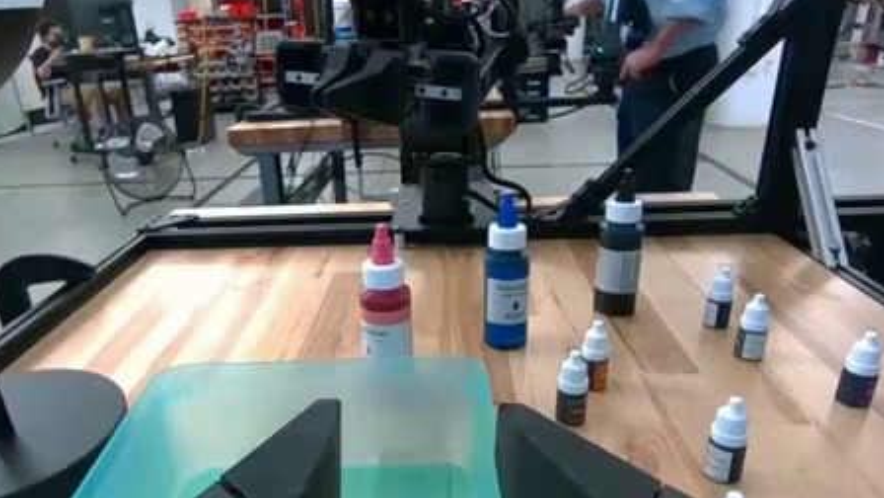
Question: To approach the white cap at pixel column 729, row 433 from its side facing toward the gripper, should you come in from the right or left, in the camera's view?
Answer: Left

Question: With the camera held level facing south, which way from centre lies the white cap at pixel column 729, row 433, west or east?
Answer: West

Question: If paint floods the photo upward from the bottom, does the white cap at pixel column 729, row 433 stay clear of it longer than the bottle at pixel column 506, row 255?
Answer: No

